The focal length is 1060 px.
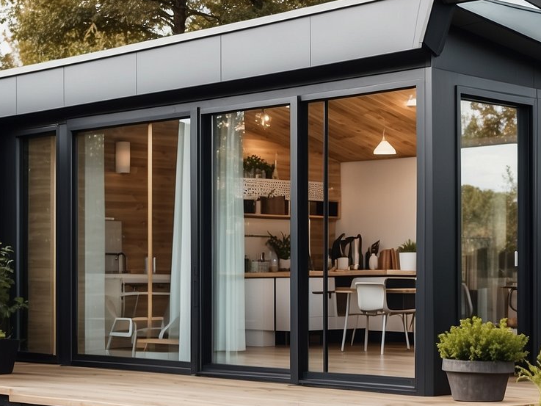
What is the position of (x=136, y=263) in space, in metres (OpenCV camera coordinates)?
(-1.14, 0.52, 9.12)

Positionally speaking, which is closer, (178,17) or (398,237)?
(398,237)

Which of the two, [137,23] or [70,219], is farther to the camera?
[137,23]

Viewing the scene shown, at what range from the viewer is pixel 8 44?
27.5 m

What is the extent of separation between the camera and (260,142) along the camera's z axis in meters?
9.38

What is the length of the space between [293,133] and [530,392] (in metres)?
2.48

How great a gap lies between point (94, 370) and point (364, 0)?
4070mm

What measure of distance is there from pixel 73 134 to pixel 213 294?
220cm

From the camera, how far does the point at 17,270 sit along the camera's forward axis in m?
10.1

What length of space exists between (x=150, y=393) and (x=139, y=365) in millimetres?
1853

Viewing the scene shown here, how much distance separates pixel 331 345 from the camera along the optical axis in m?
10.2

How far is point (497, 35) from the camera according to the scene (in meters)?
7.37

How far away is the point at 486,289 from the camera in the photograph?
7612 millimetres

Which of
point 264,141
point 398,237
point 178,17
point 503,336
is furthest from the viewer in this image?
point 178,17

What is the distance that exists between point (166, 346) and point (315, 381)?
1.74 m

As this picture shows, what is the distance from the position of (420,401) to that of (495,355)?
1.99 ft

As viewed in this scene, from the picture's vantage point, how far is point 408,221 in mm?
12552

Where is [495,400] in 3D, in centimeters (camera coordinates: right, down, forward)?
(137, 121, 639)

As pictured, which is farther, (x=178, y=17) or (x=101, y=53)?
(x=178, y=17)

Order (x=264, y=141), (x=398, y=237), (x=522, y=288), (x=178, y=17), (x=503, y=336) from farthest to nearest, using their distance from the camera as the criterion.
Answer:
(x=178, y=17) → (x=398, y=237) → (x=264, y=141) → (x=522, y=288) → (x=503, y=336)

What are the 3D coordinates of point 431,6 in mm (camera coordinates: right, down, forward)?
(1005, -1226, 6628)

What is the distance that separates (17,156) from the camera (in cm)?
1025

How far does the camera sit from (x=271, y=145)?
9.44 m
